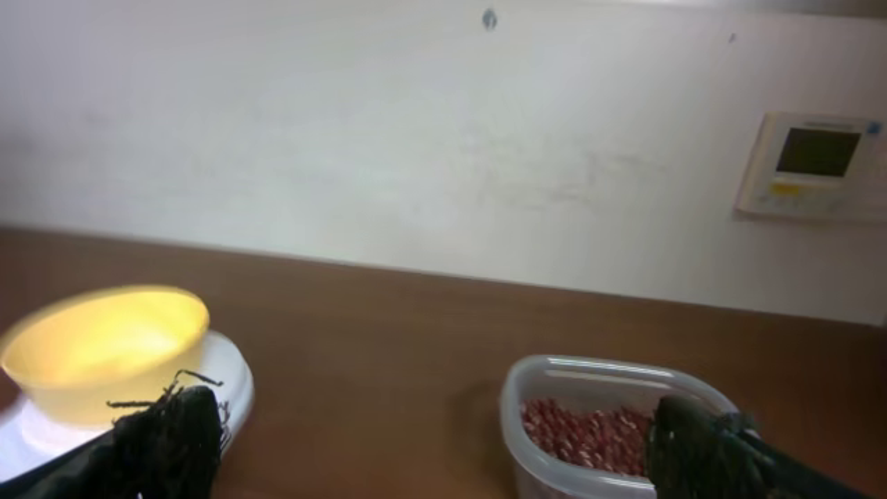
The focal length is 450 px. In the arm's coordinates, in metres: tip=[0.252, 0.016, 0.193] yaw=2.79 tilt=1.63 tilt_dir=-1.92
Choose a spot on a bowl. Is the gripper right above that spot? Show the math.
Bowl: at (97, 351)
Going straight down, the gripper lands: below the picture
Offset right in the picture ≈ -0.262 m
Offset up in the picture ≈ 0.220 m
Picture right, in the arm's axes = (cos(yaw), sin(yaw)) = (cos(2.79), sin(2.79)) = (-0.939, 0.344)
Picture up, in the arm's axes = (-sin(yaw), cos(yaw)) = (-0.344, -0.939)
Move = offset right × picture right + offset up × picture up = -0.262 × (-0.939, 0.344) + 0.220 × (-0.344, -0.939) = (0.170, -0.297) m
Goal = tip + move = (0.252, 0.016) + (0.170, -0.297) = (0.422, -0.281) m
Length of the move = √(0.170² + (-0.297)²) = 0.342 m
Lined up (within 0.02 m)? 0.342 ≥ 0.02, so no
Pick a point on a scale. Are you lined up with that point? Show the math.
Scale: at (38, 438)
Going straight down, the gripper lands: below the picture
Offset right in the picture ≈ -0.248 m
Offset up in the picture ≈ 0.144 m
Picture right, in the arm's axes = (cos(yaw), sin(yaw)) = (cos(2.79), sin(2.79)) = (-0.939, 0.344)
Picture up, in the arm's axes = (-sin(yaw), cos(yaw)) = (-0.344, -0.939)
Move = offset right × picture right + offset up × picture up = -0.248 × (-0.939, 0.344) + 0.144 × (-0.344, -0.939) = (0.183, -0.221) m
Goal = tip + move = (0.252, 0.016) + (0.183, -0.221) = (0.435, -0.205) m
Length of the move = √(0.183² + (-0.221)²) = 0.287 m
Lined up (within 0.02 m)? 0.287 ≥ 0.02, so no
